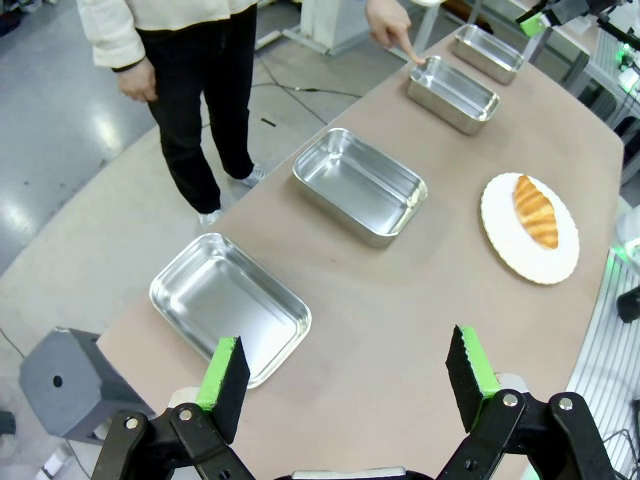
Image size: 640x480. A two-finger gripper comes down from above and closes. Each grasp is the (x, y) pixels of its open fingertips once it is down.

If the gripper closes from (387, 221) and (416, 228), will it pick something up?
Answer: No

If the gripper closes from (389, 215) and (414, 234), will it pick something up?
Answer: Yes

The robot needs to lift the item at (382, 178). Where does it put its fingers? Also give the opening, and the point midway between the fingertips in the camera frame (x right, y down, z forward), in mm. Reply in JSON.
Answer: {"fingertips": [[399, 207], [418, 221]], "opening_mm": 36, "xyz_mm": [136, -47, 543]}

